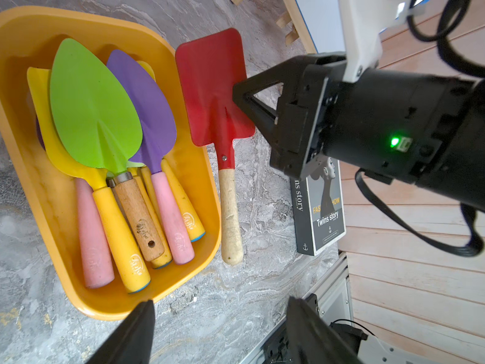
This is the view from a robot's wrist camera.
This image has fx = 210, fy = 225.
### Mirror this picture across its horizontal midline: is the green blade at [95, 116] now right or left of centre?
left

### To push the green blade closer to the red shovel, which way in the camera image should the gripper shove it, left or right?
right

